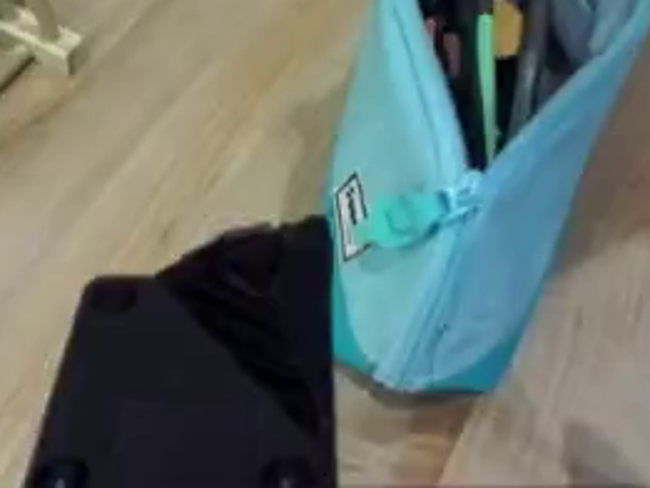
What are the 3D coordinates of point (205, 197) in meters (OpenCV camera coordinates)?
(-0.052, -0.020, 0.397)

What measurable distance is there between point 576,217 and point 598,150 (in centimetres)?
4.0

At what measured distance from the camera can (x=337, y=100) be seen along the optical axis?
42.5cm

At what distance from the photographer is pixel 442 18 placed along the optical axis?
1.324ft

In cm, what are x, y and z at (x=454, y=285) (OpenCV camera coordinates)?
(4.2, 1.3, 29.5)

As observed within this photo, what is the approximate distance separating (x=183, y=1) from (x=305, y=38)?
0.221 ft

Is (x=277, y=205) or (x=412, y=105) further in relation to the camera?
(x=277, y=205)

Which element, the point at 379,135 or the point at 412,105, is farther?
the point at 379,135

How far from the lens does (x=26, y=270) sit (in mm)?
378

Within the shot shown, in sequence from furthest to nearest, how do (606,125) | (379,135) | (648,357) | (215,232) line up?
(606,125) > (215,232) > (648,357) > (379,135)

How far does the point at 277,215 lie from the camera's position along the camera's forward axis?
393 mm

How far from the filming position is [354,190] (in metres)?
0.344

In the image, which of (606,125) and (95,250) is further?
(606,125)

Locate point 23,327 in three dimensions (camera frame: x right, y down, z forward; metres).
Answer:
(-0.119, 0.033, 0.365)

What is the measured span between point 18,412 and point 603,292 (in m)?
0.236

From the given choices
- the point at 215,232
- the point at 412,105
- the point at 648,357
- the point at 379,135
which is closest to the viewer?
the point at 412,105

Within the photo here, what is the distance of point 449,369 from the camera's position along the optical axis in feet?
1.063

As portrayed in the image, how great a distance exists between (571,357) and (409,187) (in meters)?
0.110

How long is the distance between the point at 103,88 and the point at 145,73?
21 millimetres

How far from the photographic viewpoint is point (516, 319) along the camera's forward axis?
33.9 centimetres

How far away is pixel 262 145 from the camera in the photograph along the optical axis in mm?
411

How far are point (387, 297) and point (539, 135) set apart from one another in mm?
75

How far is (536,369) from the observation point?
360 mm
